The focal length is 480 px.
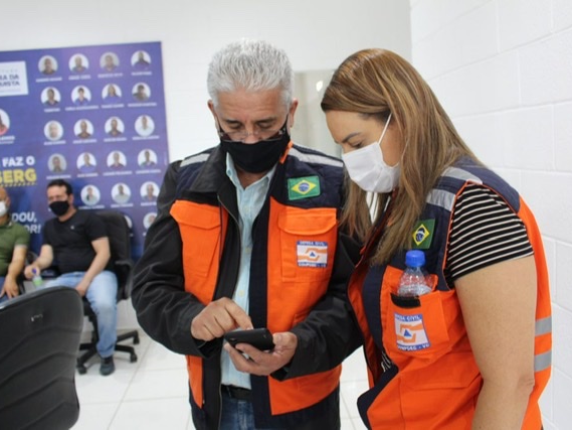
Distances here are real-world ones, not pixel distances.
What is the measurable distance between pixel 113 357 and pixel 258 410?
9.51ft

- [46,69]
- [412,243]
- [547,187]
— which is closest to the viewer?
[412,243]

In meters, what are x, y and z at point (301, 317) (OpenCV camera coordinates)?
(0.04, 0.27, 1.24)

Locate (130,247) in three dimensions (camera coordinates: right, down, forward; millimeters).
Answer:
(-1329, 275, 4084)

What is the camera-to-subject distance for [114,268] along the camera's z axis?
157 inches

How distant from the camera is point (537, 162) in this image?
1636mm

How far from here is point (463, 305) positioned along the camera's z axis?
891 millimetres

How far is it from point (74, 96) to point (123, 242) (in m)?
1.30

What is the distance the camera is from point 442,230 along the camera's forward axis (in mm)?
915

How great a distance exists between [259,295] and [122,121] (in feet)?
10.9

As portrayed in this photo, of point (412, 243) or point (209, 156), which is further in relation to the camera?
point (209, 156)

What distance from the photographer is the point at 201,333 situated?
113 centimetres

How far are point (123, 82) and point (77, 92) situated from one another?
0.39 meters

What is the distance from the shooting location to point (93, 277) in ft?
12.4

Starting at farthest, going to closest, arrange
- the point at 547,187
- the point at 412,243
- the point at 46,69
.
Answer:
the point at 46,69, the point at 547,187, the point at 412,243

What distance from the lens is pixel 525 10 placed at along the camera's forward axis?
1.62 m

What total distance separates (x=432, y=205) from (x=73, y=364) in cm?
178

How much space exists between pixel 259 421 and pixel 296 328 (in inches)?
10.5

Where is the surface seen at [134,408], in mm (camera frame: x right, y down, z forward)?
(-976, 1241, 3076)

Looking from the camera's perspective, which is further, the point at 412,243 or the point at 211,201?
the point at 211,201

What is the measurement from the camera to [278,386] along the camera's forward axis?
1219 millimetres

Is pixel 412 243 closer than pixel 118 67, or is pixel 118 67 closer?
pixel 412 243

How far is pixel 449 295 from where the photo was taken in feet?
2.97
